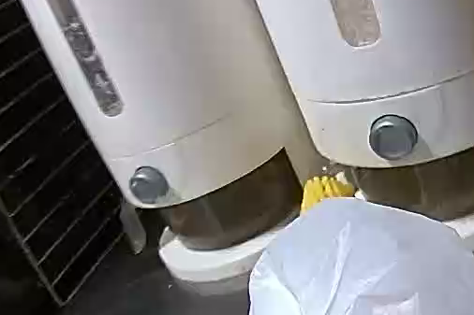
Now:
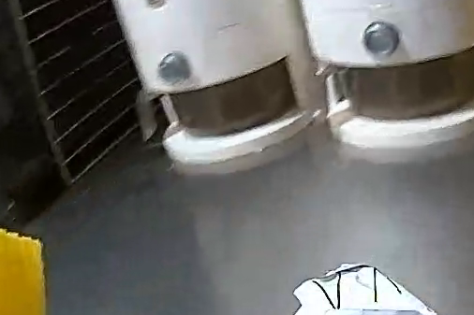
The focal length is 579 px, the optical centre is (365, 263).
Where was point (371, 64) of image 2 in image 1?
[385, 165]
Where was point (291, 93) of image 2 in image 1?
[297, 185]
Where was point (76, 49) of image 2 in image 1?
[42, 156]
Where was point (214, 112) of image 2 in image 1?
[208, 216]
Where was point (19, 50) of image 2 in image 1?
out of view
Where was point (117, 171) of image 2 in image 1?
[112, 289]
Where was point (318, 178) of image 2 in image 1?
hidden
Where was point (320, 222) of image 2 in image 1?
out of view
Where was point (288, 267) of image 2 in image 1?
out of view
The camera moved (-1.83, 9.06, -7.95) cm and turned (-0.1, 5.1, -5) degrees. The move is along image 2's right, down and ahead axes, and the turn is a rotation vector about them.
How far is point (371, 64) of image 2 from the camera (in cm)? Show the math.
Same point in image 1: (385, 165)
Lens distortion: too large to triangulate
Depth ≈ 41.4 cm
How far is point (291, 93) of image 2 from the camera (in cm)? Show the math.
Same point in image 1: (297, 185)
Lens distortion: too large to triangulate
Depth ≈ 51.0 cm
